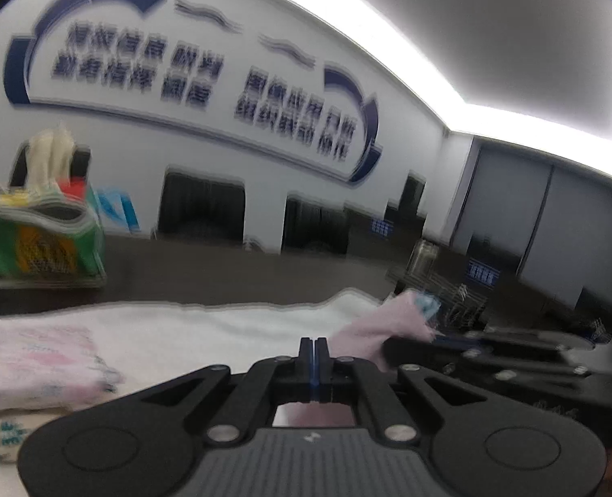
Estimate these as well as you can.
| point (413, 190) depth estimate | 4.02 m |
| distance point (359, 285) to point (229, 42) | 2.31 m |
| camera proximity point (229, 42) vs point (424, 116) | Point (229, 42) |
